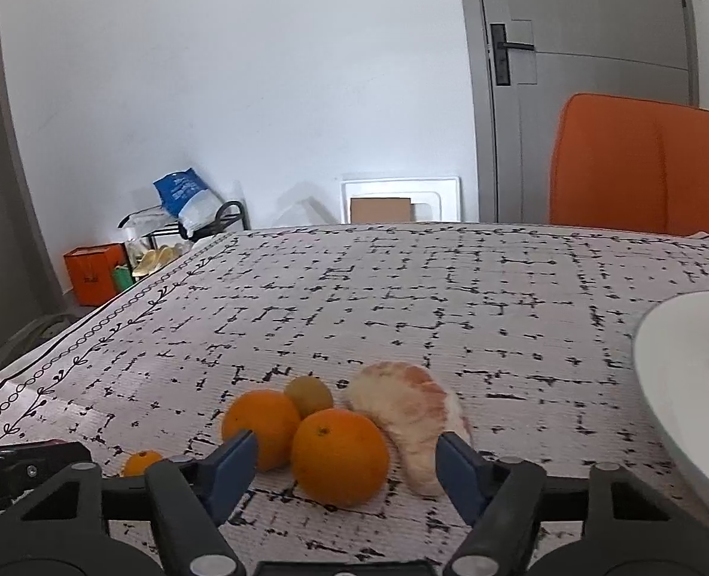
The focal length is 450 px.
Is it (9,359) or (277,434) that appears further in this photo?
(9,359)

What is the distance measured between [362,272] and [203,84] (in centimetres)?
176.1

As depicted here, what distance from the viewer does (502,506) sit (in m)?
0.070

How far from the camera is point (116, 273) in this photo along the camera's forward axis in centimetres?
208.7

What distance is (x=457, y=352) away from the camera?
26.1cm

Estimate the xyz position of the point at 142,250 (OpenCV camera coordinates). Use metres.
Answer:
(-1.030, -0.199, 2.012)

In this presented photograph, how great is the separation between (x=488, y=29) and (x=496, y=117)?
13.23 inches

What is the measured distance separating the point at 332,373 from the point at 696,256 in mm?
376

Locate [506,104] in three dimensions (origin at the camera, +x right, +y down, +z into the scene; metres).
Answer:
(0.543, -0.671, 1.453)

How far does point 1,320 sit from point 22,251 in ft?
1.419

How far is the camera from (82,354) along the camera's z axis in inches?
12.39

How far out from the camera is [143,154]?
1.979 metres

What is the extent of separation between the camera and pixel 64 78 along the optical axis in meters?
1.887

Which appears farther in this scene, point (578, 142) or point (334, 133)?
point (334, 133)

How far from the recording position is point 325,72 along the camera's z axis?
5.238 feet

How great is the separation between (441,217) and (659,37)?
1144mm

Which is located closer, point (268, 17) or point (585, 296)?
point (585, 296)

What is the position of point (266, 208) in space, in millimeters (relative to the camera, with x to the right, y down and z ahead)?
(-384, -354, 1926)

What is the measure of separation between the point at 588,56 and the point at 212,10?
1498 millimetres

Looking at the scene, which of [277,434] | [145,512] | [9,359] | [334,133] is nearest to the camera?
[145,512]

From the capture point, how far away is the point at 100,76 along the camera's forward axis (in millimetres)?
1844

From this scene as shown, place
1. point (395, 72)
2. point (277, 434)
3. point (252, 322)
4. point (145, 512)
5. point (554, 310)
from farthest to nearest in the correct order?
point (395, 72)
point (252, 322)
point (554, 310)
point (277, 434)
point (145, 512)

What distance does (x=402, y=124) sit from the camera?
1.605 m
